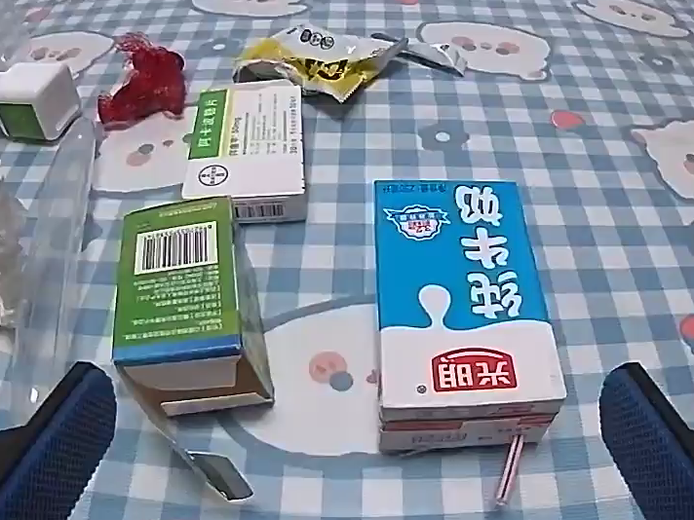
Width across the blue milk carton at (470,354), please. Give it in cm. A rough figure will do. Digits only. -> 6
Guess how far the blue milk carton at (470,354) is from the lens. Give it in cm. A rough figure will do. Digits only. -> 20
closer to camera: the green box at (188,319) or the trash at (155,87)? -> green box
